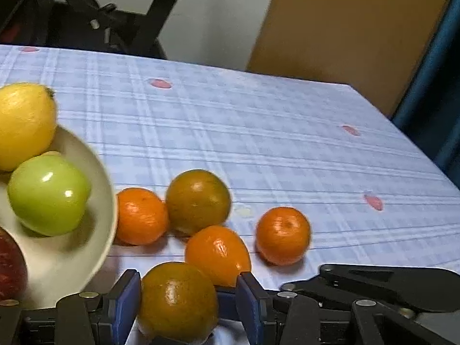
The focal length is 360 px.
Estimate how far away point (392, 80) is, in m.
0.601
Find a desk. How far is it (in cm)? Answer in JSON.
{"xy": [242, 127], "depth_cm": 37.4}
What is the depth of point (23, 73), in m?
0.351
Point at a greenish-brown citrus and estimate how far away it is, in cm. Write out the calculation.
Position in the image: (177, 302)
Edge pixels: (175, 339), (183, 262)
Span in pixels = √((183 - 175)² + (339 - 262)²) = 77 px
Real span ≈ 3.4 cm
Depth = focal length × real span / span in pixels = 360 × 3.4 / 77 = 15.9 cm
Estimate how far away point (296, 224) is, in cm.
22.6
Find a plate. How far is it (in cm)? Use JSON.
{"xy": [77, 254], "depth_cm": 19.4}
